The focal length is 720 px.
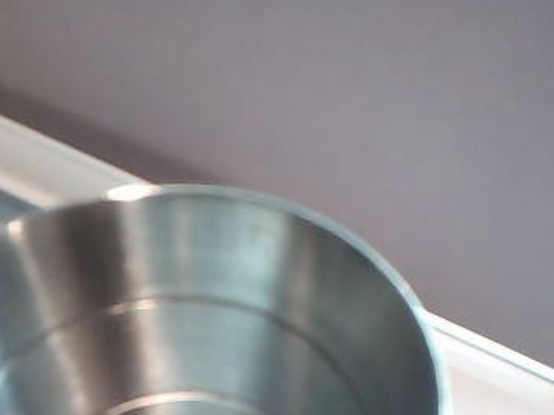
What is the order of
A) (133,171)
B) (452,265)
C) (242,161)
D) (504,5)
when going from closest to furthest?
(504,5)
(452,265)
(242,161)
(133,171)

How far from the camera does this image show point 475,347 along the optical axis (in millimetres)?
594

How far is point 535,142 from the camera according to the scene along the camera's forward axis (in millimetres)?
464

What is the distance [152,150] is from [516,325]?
0.33 m

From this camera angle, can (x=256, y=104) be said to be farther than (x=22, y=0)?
No

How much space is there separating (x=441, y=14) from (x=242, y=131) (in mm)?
184

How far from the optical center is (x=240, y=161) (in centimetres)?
58.4

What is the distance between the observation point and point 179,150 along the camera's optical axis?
1.996 ft

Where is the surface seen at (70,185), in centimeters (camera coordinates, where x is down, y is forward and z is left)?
(-2.0, 64.4, 18.6)

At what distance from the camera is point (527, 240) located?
50.3 cm

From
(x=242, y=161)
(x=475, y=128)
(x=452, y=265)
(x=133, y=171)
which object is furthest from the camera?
(x=133, y=171)

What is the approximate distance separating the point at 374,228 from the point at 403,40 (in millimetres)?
153

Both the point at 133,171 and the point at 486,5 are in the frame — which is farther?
the point at 133,171

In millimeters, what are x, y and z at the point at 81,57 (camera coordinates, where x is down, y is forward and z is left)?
(-125, 603, 163)

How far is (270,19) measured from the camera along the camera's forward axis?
0.51m

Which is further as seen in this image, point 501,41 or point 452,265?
point 452,265

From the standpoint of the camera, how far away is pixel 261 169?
1.899 feet

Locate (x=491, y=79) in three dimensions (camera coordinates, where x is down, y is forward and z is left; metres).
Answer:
(-0.080, 0.456, -0.135)

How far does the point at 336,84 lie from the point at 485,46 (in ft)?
0.35

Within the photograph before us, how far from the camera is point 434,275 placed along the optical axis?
55.6 centimetres

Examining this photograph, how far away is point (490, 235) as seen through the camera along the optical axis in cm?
51.4

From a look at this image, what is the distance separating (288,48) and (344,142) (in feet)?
0.26

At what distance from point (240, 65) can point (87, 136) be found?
18.8cm
